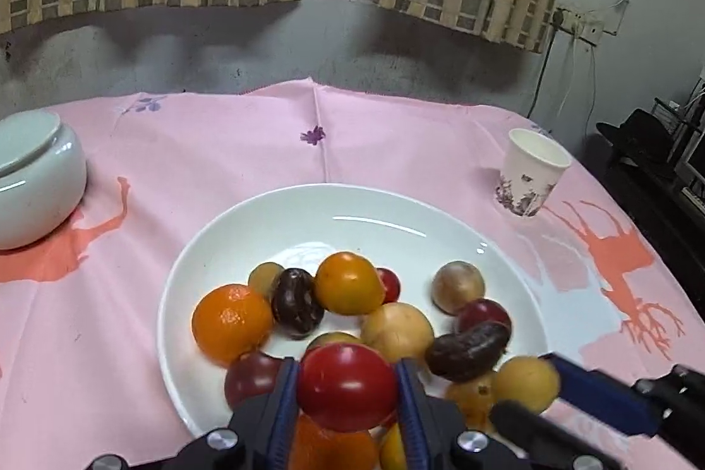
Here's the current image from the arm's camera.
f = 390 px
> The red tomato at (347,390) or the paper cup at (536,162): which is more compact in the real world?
The red tomato
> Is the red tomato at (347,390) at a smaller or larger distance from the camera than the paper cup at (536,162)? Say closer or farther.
Closer
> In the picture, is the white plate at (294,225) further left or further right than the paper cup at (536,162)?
Left
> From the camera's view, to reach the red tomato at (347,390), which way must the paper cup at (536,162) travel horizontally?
Left
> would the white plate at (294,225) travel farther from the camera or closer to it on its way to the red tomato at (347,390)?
Closer
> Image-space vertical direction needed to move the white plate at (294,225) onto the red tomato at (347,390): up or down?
Down
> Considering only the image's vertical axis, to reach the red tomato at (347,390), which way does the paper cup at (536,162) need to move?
Down
